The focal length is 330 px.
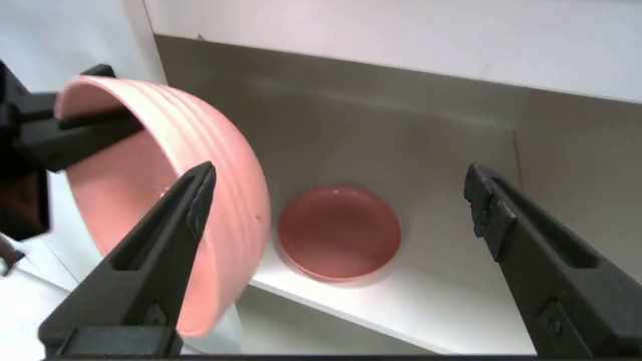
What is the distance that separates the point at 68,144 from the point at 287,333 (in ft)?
1.74

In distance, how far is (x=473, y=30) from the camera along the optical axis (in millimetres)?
136

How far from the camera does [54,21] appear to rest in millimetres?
220

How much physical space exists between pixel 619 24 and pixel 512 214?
0.09m

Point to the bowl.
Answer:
(229,186)

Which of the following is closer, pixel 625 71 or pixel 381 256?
pixel 625 71

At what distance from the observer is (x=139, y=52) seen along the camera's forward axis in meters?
0.21

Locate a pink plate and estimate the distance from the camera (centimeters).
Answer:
(339, 233), 43.1 centimeters

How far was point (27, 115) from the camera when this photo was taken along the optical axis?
0.18 m

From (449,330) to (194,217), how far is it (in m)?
0.33

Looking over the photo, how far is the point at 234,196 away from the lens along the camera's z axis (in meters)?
0.17

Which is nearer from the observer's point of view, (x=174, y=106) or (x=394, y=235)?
(x=174, y=106)

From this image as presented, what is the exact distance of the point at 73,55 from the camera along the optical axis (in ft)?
0.77

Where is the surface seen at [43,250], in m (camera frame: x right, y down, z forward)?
(-0.525, 0.130, 0.619)

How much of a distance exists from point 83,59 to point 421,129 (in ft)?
1.66

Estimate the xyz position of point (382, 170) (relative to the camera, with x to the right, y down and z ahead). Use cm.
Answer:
(10.2, -1.8, 52.9)

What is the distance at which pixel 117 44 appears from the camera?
0.21 metres

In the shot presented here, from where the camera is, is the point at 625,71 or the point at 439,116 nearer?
the point at 625,71

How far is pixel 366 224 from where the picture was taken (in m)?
0.44

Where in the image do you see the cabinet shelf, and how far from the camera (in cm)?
(451,291), 36.6 cm
